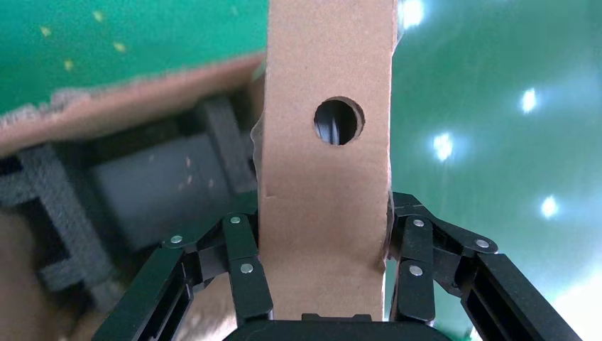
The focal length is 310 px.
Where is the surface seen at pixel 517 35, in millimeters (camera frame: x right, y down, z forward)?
(515, -332, 737)

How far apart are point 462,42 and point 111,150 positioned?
2.439 feet

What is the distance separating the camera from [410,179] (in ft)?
2.249

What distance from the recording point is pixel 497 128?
75.0 centimetres

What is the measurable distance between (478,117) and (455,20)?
225 millimetres

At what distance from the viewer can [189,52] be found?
51.8 cm

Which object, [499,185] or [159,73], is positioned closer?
[159,73]

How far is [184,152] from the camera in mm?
541

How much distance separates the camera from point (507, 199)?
78.3cm

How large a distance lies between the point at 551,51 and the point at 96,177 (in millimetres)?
1049

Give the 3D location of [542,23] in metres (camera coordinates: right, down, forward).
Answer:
(0.590, -0.371, 0.757)

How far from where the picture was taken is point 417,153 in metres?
0.684

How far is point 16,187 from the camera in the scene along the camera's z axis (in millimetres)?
402

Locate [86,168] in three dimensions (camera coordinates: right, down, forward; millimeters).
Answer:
(-334, -8, 475)

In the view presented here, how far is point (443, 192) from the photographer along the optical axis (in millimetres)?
718

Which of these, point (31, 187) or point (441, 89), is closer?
point (31, 187)

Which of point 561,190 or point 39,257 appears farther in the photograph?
point 561,190

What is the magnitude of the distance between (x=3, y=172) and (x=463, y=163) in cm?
83.2

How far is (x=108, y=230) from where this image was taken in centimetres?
48.2

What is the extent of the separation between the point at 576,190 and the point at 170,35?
42.28 inches

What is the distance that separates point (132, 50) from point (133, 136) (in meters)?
0.138
